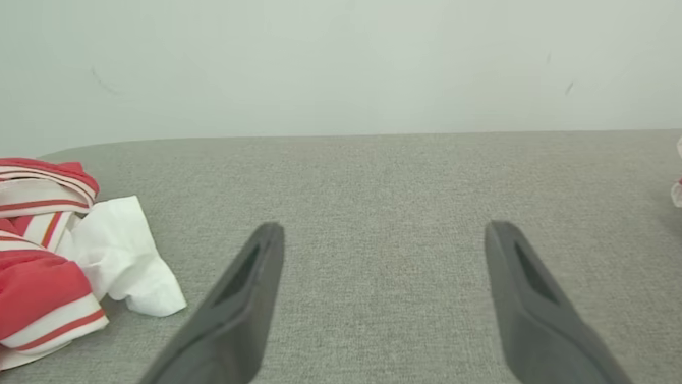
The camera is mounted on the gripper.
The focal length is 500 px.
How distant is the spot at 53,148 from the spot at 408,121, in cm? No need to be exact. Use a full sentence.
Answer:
The distance from the spot at 408,121 to the spot at 53,148 is 47 centimetres.
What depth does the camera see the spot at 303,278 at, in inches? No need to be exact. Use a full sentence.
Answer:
From the lens, the spot at 303,278 is about 11 inches away.
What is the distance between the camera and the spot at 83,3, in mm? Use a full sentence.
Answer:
From the lens, the spot at 83,3 is about 601 millimetres away.
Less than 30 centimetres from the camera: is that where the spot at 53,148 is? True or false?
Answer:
False.
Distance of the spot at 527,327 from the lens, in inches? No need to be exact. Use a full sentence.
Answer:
From the lens, the spot at 527,327 is about 3 inches away.
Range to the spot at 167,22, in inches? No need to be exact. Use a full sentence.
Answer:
Relative to the camera, the spot at 167,22 sits at a depth of 24 inches.
